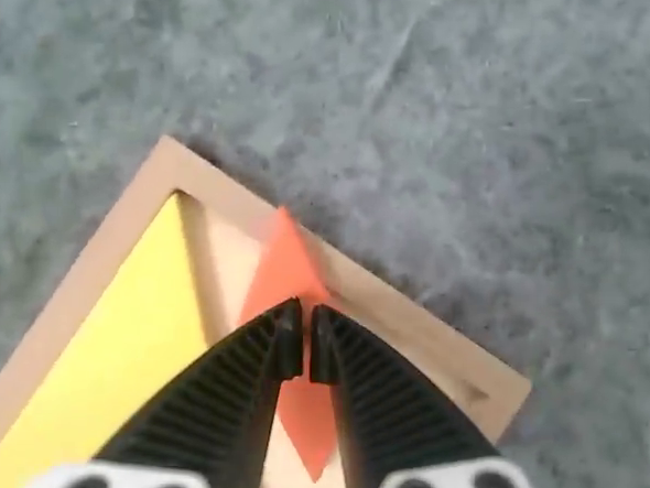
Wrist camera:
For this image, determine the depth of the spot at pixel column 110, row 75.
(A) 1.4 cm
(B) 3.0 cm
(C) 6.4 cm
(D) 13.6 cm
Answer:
D
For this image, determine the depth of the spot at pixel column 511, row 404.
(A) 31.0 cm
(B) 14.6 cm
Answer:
B
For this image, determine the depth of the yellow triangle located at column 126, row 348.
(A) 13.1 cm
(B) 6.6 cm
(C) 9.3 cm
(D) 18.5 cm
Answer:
A
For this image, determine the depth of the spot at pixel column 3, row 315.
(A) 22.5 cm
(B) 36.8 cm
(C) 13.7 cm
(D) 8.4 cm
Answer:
C
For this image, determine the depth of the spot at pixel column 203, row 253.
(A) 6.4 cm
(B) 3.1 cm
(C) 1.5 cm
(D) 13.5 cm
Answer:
D
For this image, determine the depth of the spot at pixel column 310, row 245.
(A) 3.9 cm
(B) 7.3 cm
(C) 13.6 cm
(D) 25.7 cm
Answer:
C
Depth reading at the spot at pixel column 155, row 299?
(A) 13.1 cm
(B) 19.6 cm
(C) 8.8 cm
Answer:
A
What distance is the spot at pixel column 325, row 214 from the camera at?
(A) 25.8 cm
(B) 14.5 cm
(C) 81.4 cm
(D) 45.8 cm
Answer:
B
